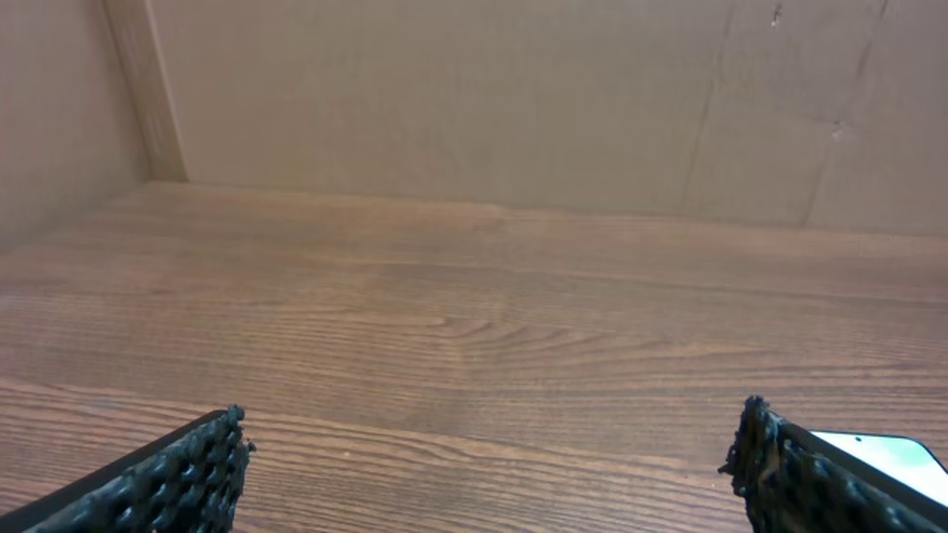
What lateral and vertical jog brings the TCP onto the line toward the phone at (896, 456)? In cm, please. 24.9 centimeters right and 15.2 centimeters down, roughly.
How much more must the gripper move forward for its fingers to be level with the phone at (896, 456)? In cm, please. Something like 13.4 centimeters.
